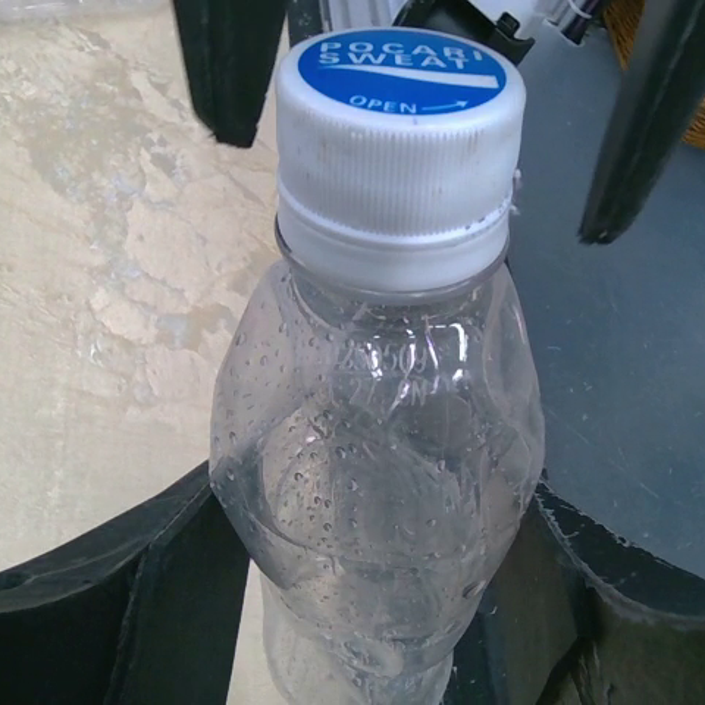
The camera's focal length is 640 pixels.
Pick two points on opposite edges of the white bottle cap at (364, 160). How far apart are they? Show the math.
True size: about 2.8 cm
Edges: (279, 160), (516, 160)
Size in the image = 516 - 279 = 237 px
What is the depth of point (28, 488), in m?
0.304
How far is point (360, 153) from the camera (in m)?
0.067
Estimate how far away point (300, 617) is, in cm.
12.0
